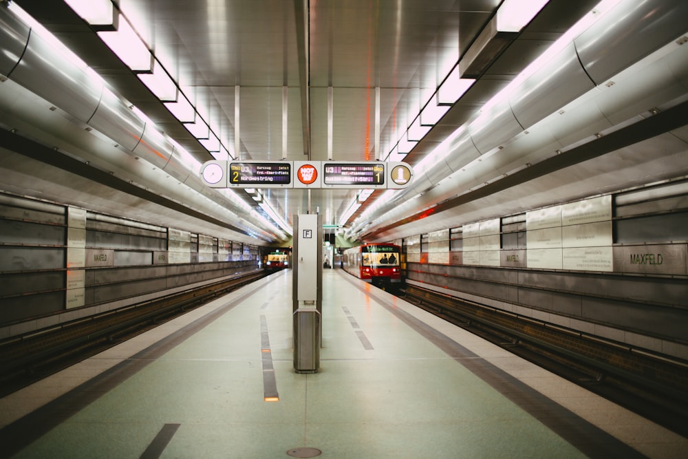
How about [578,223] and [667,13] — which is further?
[578,223]

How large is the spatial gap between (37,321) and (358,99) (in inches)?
298

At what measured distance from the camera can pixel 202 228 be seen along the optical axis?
53.4 ft

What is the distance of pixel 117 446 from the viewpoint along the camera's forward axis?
10.3 ft

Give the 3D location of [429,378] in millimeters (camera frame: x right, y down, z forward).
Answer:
(1103, 1913, 4840)

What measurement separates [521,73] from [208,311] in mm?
9257

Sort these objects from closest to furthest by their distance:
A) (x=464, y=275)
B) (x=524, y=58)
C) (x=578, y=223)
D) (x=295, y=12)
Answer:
(x=295, y=12) → (x=524, y=58) → (x=578, y=223) → (x=464, y=275)

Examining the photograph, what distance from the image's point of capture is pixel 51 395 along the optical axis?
420 cm

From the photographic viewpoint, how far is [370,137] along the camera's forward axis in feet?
30.1

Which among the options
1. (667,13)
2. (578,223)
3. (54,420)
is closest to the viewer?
(667,13)

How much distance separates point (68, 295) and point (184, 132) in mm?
4505

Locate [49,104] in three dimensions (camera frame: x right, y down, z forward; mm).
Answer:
(-3578, -1511, 4562)

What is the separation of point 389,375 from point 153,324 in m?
8.52

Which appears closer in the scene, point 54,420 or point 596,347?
point 54,420

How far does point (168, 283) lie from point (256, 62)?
1173cm

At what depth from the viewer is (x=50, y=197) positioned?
7008mm

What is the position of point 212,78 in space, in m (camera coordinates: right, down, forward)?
(-2.14, -2.47, 6.13)

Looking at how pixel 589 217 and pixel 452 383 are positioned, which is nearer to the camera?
pixel 452 383

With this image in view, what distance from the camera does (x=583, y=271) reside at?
23.8ft

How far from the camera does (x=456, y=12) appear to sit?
4363 millimetres

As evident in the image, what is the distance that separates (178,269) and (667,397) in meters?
15.6

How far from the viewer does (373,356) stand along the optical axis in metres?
5.90

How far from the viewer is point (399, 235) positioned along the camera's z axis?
69.9ft
